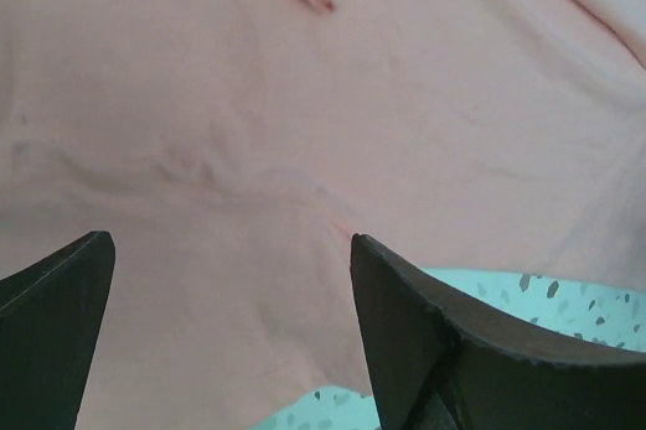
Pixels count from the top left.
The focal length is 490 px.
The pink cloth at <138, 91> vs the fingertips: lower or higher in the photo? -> Higher.
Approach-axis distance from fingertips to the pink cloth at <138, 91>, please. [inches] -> Approximately 3.6 inches.
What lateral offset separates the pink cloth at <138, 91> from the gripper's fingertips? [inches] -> 1.8 inches to the left.
